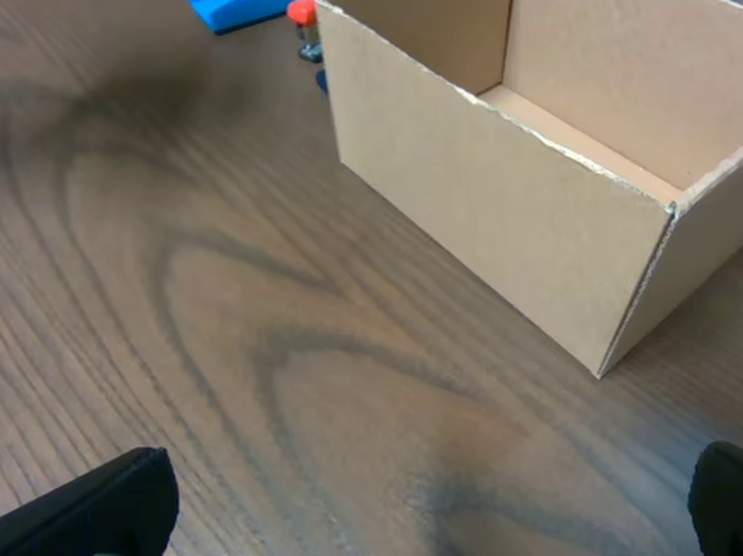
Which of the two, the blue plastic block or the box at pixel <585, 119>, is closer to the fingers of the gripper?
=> the box
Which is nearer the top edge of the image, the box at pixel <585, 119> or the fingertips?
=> the box at pixel <585, 119>
